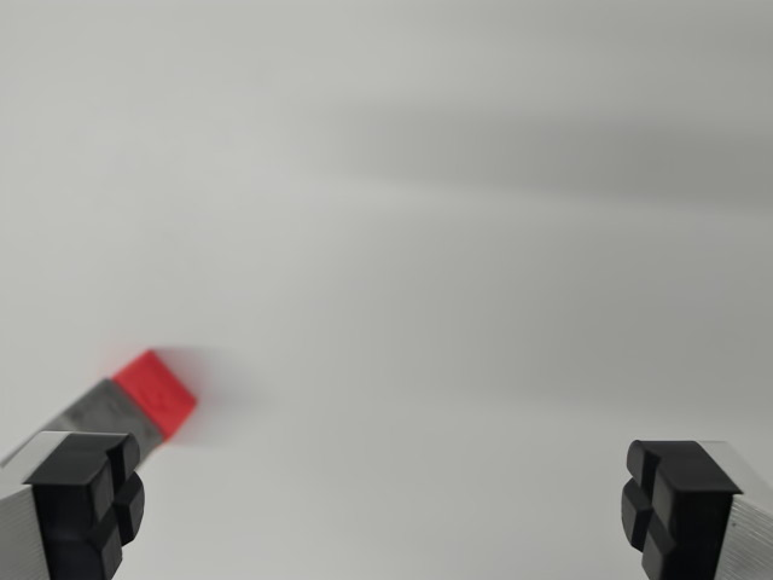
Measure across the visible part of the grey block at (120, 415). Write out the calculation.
Actual span ≈ 5.3 cm
Edge pixels: (97, 385), (151, 453)
Span in the image = √((151 − 97)² + (453 − 385)²) = 87 px
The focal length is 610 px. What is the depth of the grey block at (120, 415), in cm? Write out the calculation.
Depth = focal length × actual span / span in the image = 610 × 5.3 / 87 = 37.2 cm
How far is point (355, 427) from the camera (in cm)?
45.2
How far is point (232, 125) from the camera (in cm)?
40.2
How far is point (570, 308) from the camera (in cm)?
42.8
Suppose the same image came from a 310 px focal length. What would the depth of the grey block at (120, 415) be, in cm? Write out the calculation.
Depth = focal length × actual span / span in the image = 310 × 5.3 / 87 = 18.9 cm
